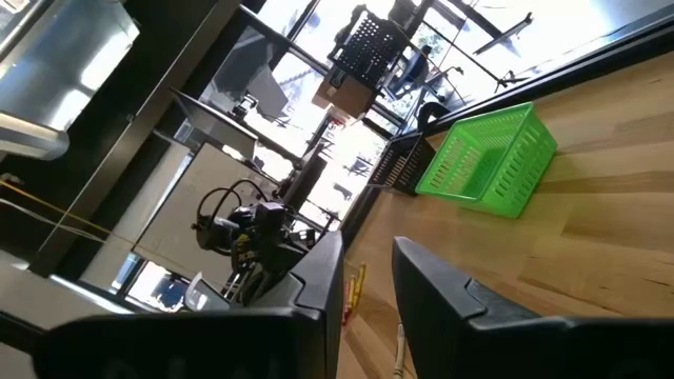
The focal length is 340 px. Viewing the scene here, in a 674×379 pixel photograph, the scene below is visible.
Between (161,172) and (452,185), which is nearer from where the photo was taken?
(452,185)

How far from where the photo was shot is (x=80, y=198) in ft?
9.576

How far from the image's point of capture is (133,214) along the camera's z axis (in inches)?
122.44

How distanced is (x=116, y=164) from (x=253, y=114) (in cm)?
185.2

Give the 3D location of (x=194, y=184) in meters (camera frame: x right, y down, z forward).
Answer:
(-1.268, -0.044, 2.898)

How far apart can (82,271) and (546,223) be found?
3680mm

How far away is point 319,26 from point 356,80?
48.19 inches

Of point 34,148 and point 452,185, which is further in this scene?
point 34,148

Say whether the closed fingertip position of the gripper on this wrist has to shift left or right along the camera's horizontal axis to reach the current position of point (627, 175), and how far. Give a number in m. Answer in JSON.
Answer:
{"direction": "right", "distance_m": 0.210}

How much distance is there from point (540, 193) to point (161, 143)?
11.233 feet

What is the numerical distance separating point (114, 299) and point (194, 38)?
2.403 m

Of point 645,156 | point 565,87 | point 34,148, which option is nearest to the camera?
point 645,156

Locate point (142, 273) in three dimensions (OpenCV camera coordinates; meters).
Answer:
(-1.790, 0.743, 3.025)

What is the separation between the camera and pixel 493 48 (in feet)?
9.636

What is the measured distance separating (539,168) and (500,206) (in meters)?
0.058

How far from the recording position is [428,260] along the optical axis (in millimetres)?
85

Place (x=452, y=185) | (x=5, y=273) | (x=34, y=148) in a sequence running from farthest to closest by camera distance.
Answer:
(x=5, y=273), (x=34, y=148), (x=452, y=185)

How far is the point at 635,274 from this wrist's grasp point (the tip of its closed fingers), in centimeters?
21.3

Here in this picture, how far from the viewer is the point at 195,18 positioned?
301.8 cm

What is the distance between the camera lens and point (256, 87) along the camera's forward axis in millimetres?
3303

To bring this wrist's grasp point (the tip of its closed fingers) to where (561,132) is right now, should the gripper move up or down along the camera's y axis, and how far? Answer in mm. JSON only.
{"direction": "up", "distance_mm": 79}

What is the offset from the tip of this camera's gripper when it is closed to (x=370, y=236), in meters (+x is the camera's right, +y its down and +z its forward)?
(0.043, 0.075, 0.581)

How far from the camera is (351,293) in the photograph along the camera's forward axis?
0.609 meters

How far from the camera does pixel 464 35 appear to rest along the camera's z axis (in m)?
3.164

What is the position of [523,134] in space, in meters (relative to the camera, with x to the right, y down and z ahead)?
(0.170, -0.052, 0.321)

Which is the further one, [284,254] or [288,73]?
[288,73]

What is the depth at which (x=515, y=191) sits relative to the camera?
0.329 metres
